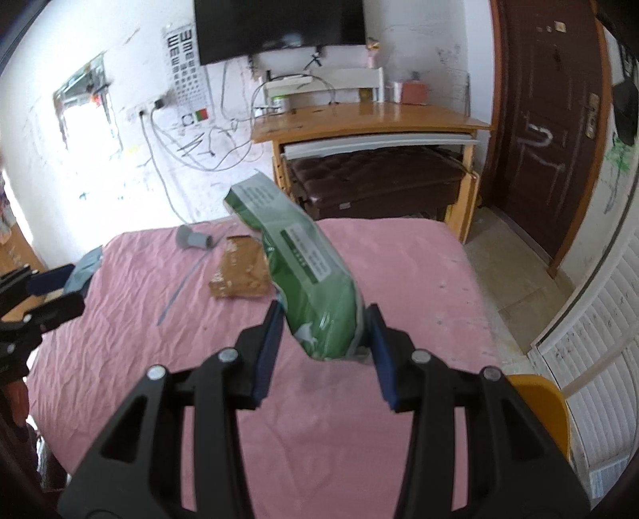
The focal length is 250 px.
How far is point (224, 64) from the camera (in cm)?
102.0
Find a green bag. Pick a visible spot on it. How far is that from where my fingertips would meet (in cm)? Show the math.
Where the fingertips would meet: pixel (325, 319), depth: about 12.9 cm
Green bag: pixel (304, 272), depth: about 11.3 cm
Ahead = object depth - fingertip depth = 11.3 - 12.9 = -1.6 cm
Right of the fingertips: about -1.0 cm
Down from the fingertips: about -2.7 cm
Straight-line distance = sqrt(ahead^2 + right^2 + down^2) = sqrt((-1.6)^2 + (-1.0)^2 + (-2.7)^2) = 3.3 cm
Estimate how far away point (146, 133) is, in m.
1.123
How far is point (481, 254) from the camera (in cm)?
125.7
